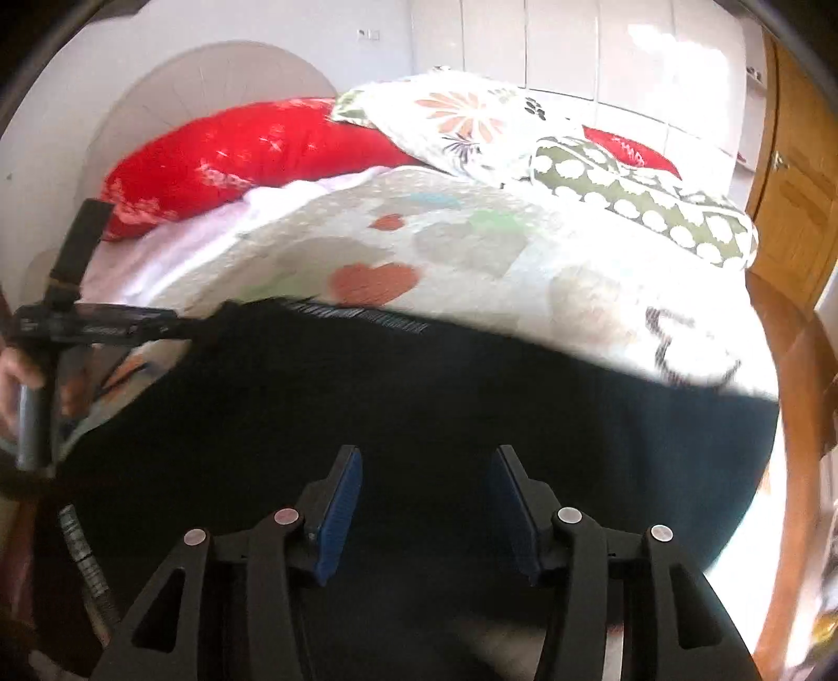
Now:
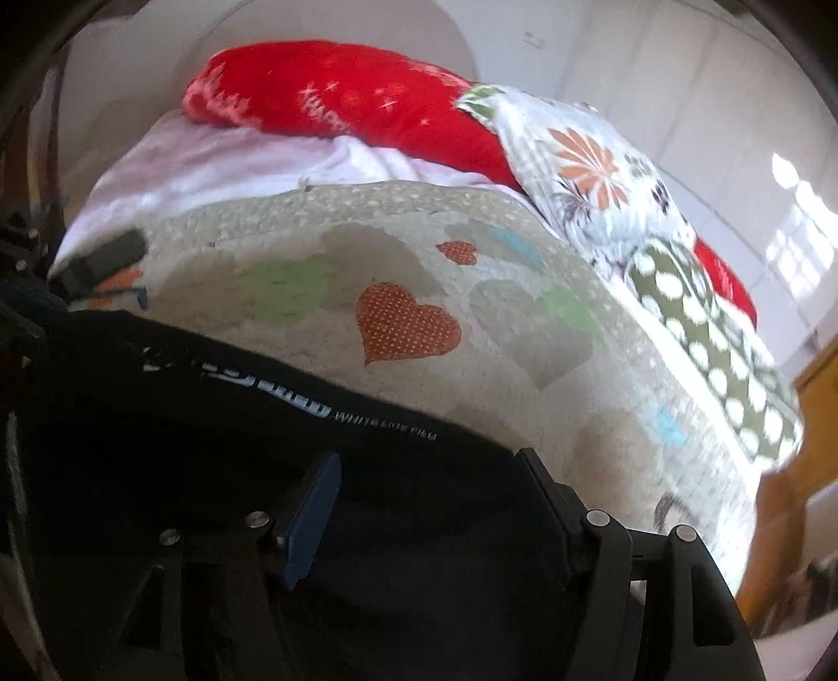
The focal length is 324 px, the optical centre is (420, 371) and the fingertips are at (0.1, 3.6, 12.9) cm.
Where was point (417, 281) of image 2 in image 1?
[366, 254]
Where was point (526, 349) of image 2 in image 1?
[474, 259]
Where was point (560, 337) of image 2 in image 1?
[497, 241]
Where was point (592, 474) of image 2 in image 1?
[574, 317]
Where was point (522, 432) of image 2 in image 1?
[499, 311]
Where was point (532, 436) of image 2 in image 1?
[509, 310]
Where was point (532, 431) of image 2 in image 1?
[507, 307]
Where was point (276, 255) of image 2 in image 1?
[247, 289]
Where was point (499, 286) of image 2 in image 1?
[432, 230]
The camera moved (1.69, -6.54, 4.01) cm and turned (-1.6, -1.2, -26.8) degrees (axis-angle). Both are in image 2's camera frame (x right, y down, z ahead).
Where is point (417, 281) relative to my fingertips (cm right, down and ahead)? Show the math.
In image 1: (366, 254)
Lens distortion: too large to triangulate
Depth by eye ~ 29.8 cm
Right of the camera ~ -0.3 cm
Down from the camera ~ -8.5 cm
From the fingertips = (right, down, depth) - fingertips = (-0.3, -8.5, 29.8) - (0.1, 3.6, 12.9) = (-0.4, -12.1, 16.9) cm
Between the fingers? no
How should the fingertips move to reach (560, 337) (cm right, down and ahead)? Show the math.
In image 1: (497, 241)
Lens distortion: too large to triangulate
Depth by eye ~ 28.9 cm
Right of the camera ~ 13.4 cm
Down from the camera ~ -3.3 cm
From the fingertips = (right, down, depth) - fingertips = (13.4, -3.3, 28.9) - (0.1, 3.6, 12.9) = (13.3, -6.9, 16.0) cm
Between the fingers? no
